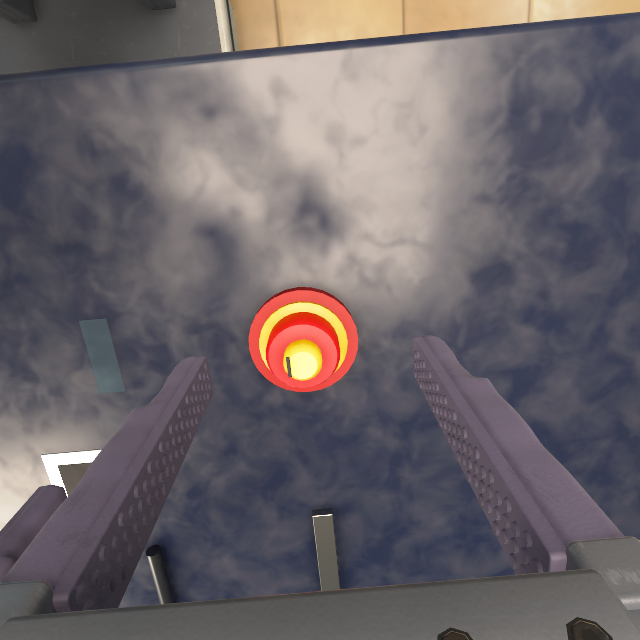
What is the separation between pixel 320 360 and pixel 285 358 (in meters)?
0.03

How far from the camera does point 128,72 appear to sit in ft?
1.05

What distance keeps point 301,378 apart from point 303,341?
0.03 m

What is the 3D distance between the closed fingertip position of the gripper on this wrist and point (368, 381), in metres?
0.25

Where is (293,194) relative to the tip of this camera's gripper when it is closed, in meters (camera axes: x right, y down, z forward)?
(-0.019, -0.124, 0.184)

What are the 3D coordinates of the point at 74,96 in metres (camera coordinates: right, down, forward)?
(-0.191, -0.173, 0.324)

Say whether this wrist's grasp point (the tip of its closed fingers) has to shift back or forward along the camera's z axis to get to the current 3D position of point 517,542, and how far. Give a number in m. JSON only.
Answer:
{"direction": "back", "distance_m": 0.085}

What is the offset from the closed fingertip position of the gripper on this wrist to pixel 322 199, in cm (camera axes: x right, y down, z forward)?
(0.5, -12.0, 18.6)

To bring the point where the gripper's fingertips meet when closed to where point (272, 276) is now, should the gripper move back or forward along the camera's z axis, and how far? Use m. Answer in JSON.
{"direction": "forward", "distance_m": 0.206}

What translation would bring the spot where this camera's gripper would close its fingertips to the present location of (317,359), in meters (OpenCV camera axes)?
(0.001, 0.014, 0.169)

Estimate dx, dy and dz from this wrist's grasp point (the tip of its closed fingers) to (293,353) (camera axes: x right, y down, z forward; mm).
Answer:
(-18, 9, 166)

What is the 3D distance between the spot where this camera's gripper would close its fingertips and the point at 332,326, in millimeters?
203

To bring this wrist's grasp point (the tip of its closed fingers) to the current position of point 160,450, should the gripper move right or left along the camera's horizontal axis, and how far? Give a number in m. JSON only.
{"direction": "left", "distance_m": 0.040}

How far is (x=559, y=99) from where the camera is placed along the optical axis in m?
0.33

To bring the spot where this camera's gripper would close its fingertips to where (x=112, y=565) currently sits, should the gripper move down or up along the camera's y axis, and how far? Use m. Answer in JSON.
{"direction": "down", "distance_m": 0.031}

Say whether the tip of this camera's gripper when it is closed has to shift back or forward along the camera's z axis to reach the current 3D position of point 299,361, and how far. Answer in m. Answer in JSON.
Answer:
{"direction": "forward", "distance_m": 0.168}

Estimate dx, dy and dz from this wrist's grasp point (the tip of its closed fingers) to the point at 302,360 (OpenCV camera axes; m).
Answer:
(-0.011, 0.014, 0.167)

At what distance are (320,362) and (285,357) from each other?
0.03 meters

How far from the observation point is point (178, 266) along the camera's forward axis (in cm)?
36.9

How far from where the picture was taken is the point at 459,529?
1.544 ft
